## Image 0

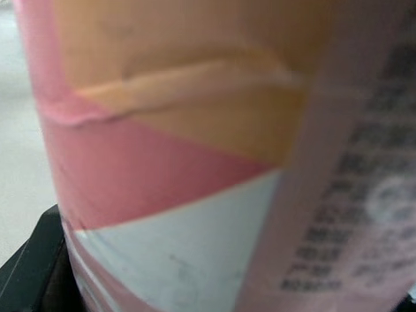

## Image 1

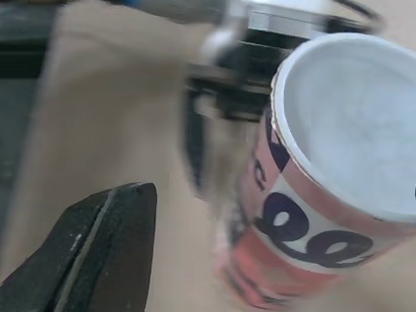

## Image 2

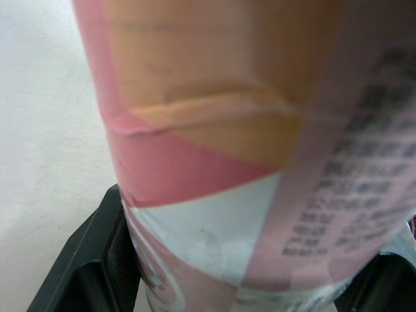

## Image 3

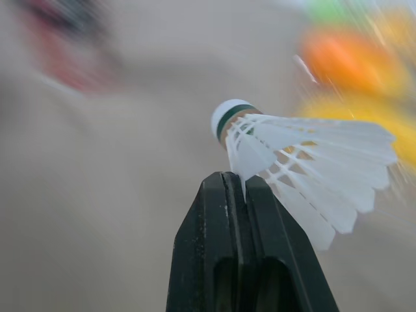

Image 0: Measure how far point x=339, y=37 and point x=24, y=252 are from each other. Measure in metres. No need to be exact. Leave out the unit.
0.06

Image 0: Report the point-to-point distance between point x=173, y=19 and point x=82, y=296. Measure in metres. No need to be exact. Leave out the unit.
0.05

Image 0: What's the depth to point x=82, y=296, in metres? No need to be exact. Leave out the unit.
0.06

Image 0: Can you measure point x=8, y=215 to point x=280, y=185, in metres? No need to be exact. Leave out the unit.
0.09

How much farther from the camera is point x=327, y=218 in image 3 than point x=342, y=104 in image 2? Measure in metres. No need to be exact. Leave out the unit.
0.07

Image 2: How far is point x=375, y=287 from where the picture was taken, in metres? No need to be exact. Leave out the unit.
0.06

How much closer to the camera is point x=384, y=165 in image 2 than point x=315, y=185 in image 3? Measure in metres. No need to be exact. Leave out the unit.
0.07

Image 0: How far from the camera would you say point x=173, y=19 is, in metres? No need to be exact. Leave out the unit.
0.04

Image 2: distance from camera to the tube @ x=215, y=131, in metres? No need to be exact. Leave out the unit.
0.05

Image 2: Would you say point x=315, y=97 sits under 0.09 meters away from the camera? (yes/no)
Yes

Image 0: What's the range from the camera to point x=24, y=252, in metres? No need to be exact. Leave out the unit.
0.06

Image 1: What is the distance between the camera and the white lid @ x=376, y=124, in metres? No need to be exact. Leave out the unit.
0.13

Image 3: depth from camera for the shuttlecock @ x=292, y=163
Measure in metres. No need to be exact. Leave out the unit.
0.12

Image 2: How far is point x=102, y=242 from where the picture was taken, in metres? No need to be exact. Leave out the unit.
0.06

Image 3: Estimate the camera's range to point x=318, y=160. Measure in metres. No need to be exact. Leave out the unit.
0.11

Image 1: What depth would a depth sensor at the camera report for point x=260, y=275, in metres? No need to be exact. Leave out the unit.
0.17

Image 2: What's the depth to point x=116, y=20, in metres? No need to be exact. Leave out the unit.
0.05

